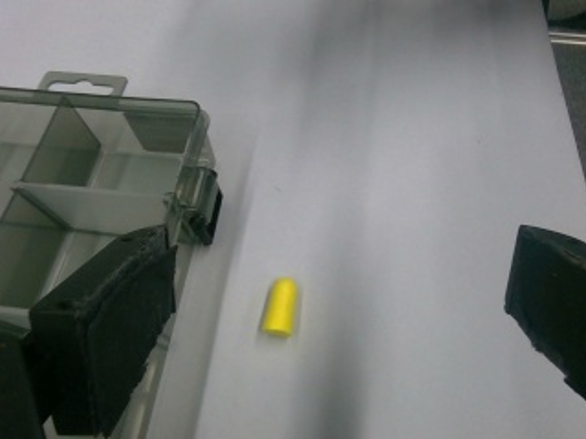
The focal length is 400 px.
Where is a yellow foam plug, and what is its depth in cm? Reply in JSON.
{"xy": [282, 295], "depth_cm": 16.9}
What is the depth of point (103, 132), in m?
0.200
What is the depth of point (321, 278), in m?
0.184
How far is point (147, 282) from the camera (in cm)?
8.2
